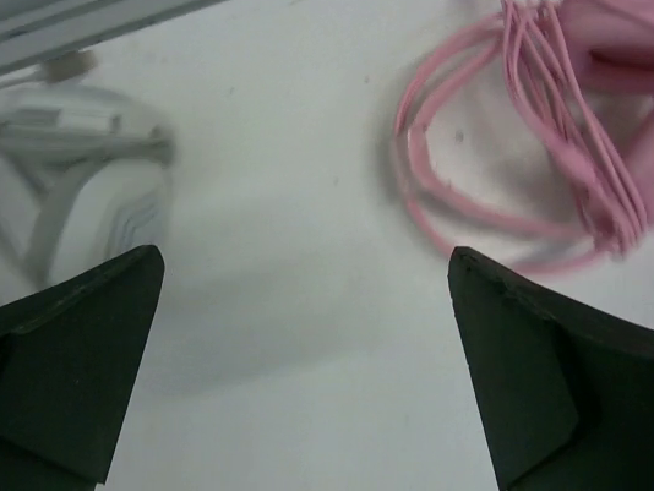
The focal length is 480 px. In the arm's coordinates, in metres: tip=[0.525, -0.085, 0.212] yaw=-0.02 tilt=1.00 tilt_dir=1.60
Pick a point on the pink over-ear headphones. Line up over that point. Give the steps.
Pink over-ear headphones: at (630, 32)
Where the gripper would land: (338, 255)
Offset right in the picture ≈ 0.175 m
Offset up in the picture ≈ 0.126 m
Picture right, in the arm's axes = (cos(yaw), sin(yaw)) = (cos(-0.02), sin(-0.02)) = (1.000, -0.020)
Picture up, in the arm's axes = (-sin(yaw), cos(yaw)) = (0.020, 1.000)
Move = offset right × picture right + offset up × picture up = 0.175 × (1.000, -0.020) + 0.126 × (0.020, 1.000) = (0.178, 0.122) m
Goal = tip + move = (0.525, -0.085) + (0.178, 0.122) = (0.703, 0.037) m
Distance to move = √(0.178² + 0.122²) = 0.216 m
Lined up before the move (within 0.02 m)? 0.216 ≥ 0.02, so no
